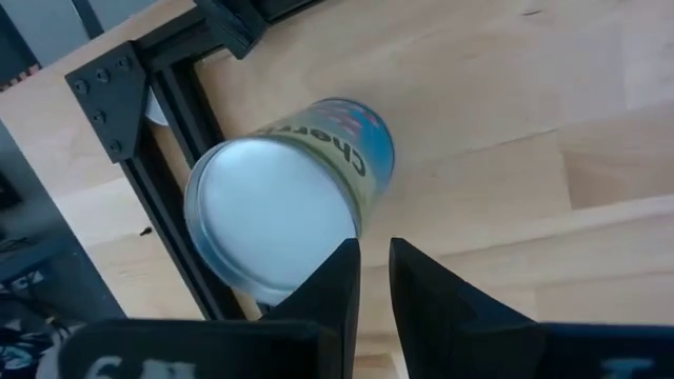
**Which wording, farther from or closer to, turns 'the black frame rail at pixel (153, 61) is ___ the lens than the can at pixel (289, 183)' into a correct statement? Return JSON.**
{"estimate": "farther from"}

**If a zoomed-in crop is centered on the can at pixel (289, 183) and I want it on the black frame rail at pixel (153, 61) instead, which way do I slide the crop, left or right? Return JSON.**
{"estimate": "left"}

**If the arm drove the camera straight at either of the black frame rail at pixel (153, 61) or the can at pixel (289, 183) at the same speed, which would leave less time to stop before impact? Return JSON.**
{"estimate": "the can"}

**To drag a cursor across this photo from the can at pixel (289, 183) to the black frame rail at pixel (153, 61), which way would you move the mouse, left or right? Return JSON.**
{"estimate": "left"}

